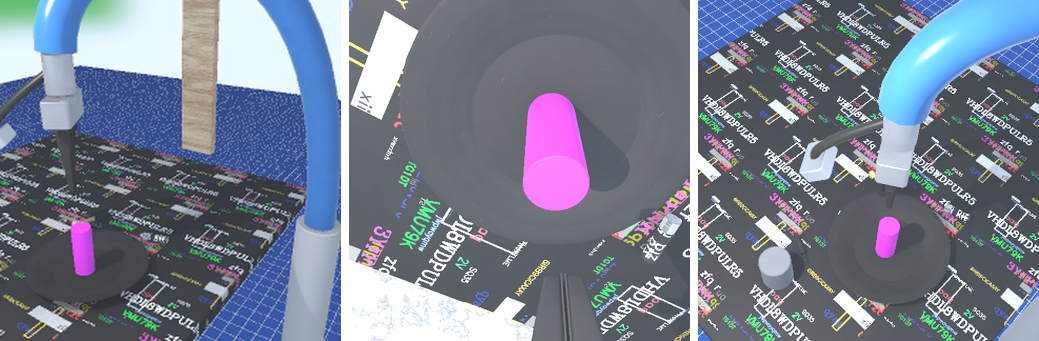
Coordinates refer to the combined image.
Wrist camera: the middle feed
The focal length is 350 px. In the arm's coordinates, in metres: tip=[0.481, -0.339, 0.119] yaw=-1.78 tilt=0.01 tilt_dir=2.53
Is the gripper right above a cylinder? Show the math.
Cylinder: at (554, 155)
Going straight down, the gripper lands at: (555, 175)
Offset right in the image ~ 0.000 m
Offset up in the image ~ 0.011 m
Image right, in the arm's axes = (cos(yaw), sin(yaw)) = (cos(-1.78), sin(-1.78)) = (-0.208, -0.978)
Image up, in the arm's axes = (-sin(yaw), cos(yaw)) = (0.978, -0.208)
Move = offset right * image right + offset up * image up = 0.000 * (-0.208, -0.978) + 0.011 * (0.978, -0.208) = (0.011, -0.002) m
New position = tip + move = (0.481, -0.339) + (0.011, -0.002) = (0.492, -0.341) m
Length of the move = sqrt(0.011**2 + (-0.002)**2) = 0.011 m
Lined up (within 0.02 m)? 0.011 < 0.02, so yes
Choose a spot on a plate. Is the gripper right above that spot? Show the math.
Plate: at (577, 55)
Going straight down, the gripper lands at: (555, 175)
Offset right in the image ~ 0.017 m
Offset up in the image ~ 0.037 m
Image right, in the arm's axes = (cos(yaw), sin(yaw)) = (cos(-1.78), sin(-1.78)) = (-0.208, -0.978)
Image up, in the arm's axes = (-sin(yaw), cos(yaw)) = (0.978, -0.208)
Move = offset right * image right + offset up * image up = 0.017 * (-0.208, -0.978) + 0.037 * (0.978, -0.208) = (0.033, -0.024) m
New position = tip + move = (0.481, -0.339) + (0.033, -0.024) = (0.514, -0.363) m
Length of the move = sqrt(0.033**2 + (-0.024)**2) = 0.041 m
Lined up (within 0.02 m)? 0.041 >= 0.02, so no
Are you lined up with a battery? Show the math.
Battery: at (661, 238)
Going straight down, the gripper lands at: (555, 175)
Offset right in the image ~ 0.101 m
Offset up in the image ~ -0.116 m
Image right, in the arm's axes = (cos(yaw), sin(yaw)) = (cos(-1.78), sin(-1.78)) = (-0.208, -0.978)
Image up, in the arm's axes = (-sin(yaw), cos(yaw)) = (0.978, -0.208)
Move = offset right * image right + offset up * image up = 0.101 * (-0.208, -0.978) + (-0.116) * (0.978, -0.208) = (-0.134, -0.075) m
New position = tip + move = (0.481, -0.339) + (-0.134, -0.075) = (0.347, -0.414) m
Length of the move = sqrt((-0.134)**2 + (-0.075)**2) = 0.154 m
Lined up (within 0.02 m)? 0.154 >= 0.02, so no
